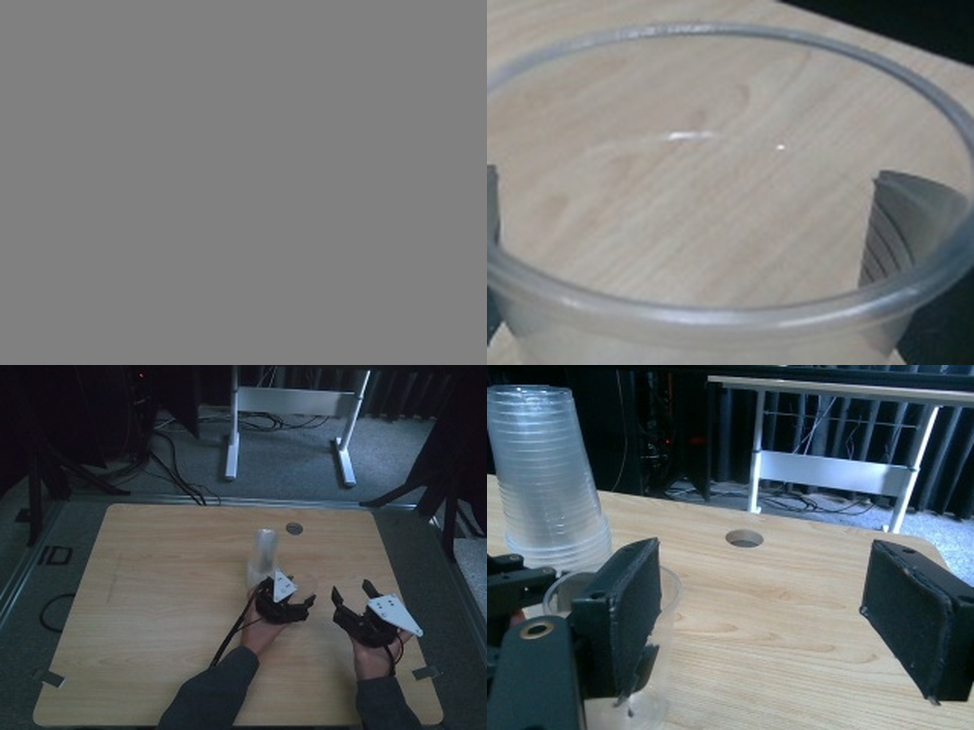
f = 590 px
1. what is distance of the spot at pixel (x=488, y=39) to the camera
around 29.5 centimeters
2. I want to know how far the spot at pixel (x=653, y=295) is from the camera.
around 17.4 centimeters
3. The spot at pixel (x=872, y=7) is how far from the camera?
around 116.8 centimeters
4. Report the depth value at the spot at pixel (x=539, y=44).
around 29.9 centimeters
